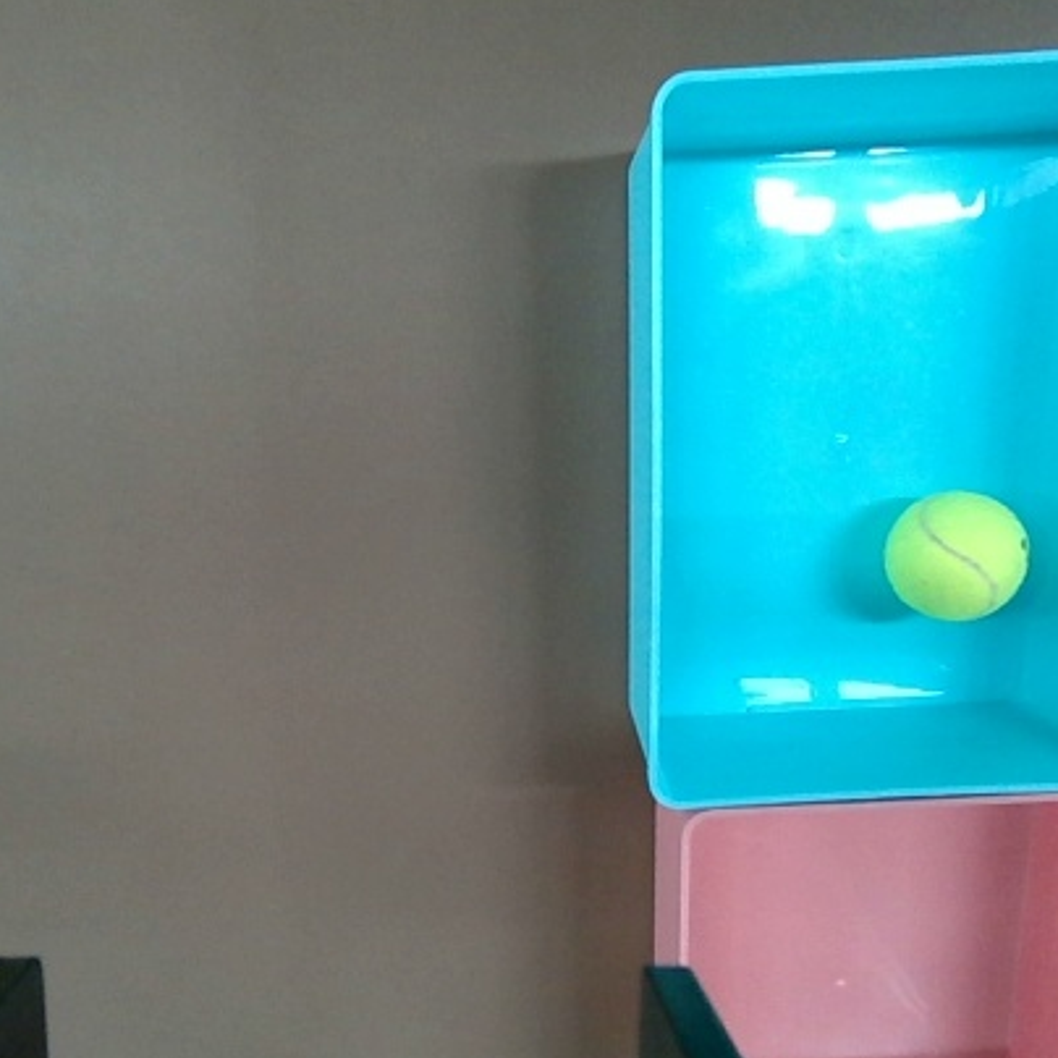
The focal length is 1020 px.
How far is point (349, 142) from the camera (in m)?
0.50
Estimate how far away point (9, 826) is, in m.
0.59
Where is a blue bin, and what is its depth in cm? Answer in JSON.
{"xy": [648, 459], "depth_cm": 46.1}
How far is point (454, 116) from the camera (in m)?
0.49
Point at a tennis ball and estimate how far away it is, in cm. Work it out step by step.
Position in the image: (957, 556)
Edges: (955, 491), (955, 621)
Apparent size = 621 − 491 = 130 px
Physical size ≈ 6.6 cm
Depth = focal length × physical size / apparent size = 1020 × 6.6 / 130 = 51.8 cm
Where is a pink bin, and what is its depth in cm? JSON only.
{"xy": [883, 983], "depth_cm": 60.5}
